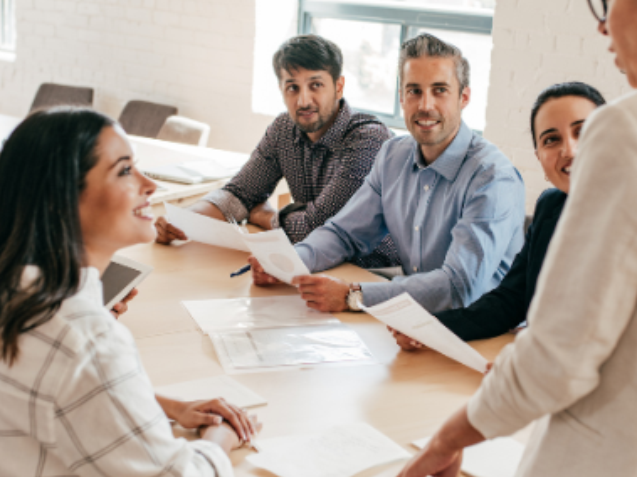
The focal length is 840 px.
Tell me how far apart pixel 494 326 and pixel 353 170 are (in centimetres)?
107

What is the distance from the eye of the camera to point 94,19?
217 inches

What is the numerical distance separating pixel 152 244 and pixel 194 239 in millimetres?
121

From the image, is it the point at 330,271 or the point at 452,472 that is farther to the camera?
the point at 330,271

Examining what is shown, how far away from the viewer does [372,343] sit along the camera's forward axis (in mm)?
1749

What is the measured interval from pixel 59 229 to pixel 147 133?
4008 mm

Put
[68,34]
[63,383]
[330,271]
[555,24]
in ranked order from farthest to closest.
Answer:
[68,34] → [555,24] → [330,271] → [63,383]

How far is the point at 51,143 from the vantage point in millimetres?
1150

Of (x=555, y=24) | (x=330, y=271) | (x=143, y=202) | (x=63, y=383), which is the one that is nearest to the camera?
(x=63, y=383)

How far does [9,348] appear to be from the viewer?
1068 mm

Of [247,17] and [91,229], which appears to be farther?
[247,17]

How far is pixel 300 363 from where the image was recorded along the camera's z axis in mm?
1621

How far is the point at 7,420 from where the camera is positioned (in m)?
1.09

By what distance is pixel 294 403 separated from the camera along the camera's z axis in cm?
145

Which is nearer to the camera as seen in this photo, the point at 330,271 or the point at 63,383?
the point at 63,383

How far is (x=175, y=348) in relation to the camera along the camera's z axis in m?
1.69

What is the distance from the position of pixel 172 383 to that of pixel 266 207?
1.61 meters

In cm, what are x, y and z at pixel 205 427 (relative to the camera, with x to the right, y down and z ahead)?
(-18, 30, 132)

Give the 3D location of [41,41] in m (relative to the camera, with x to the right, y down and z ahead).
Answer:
(-1.91, -1.36, 5.88)

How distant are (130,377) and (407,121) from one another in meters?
1.47

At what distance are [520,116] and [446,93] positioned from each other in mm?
1185

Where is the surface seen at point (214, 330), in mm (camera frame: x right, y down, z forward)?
(-220, 194, 1788)

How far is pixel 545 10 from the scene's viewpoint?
10.7ft
